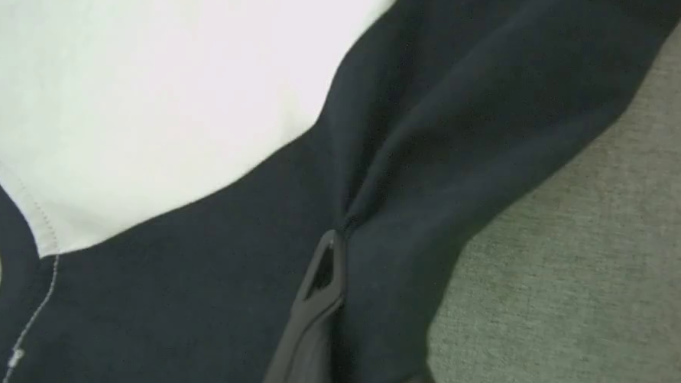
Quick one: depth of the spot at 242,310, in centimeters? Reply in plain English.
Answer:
That's 12.1 centimeters.
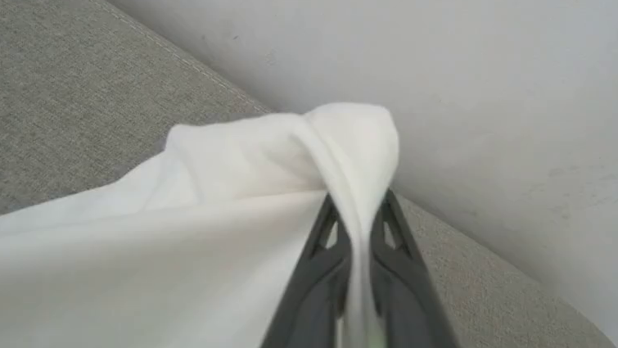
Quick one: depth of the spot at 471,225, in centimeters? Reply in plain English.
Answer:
That's 39.6 centimeters.
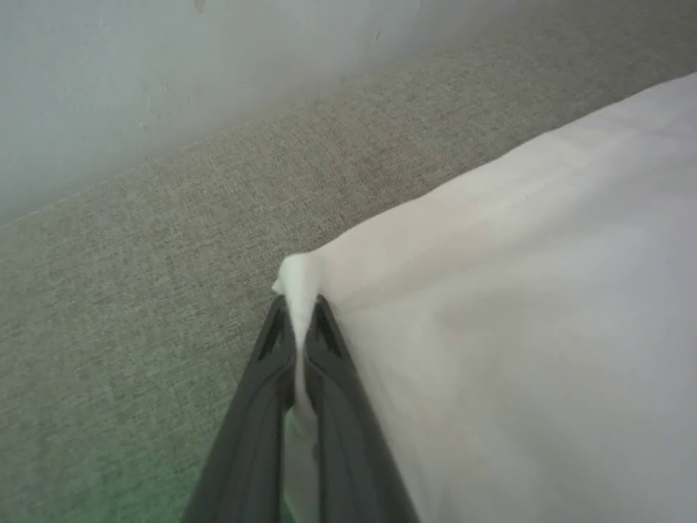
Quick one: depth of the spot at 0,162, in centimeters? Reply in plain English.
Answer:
That's 19.1 centimeters.
